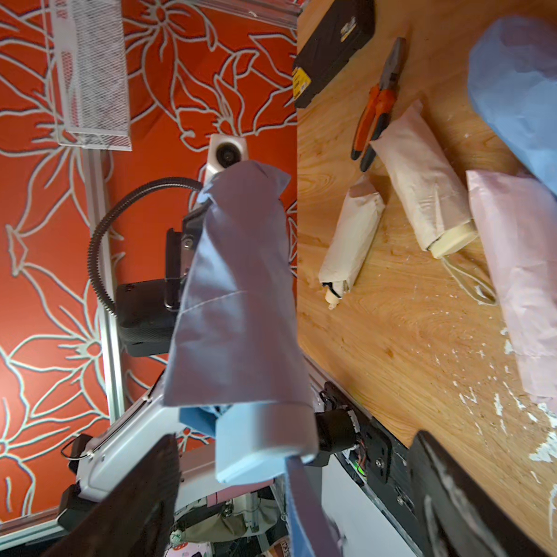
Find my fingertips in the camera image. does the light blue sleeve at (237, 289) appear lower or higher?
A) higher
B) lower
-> A
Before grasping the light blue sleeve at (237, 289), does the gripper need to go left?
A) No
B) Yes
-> B
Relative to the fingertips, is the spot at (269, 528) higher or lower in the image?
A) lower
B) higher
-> A
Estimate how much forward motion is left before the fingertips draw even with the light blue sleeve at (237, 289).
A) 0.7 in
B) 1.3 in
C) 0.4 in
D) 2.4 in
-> D
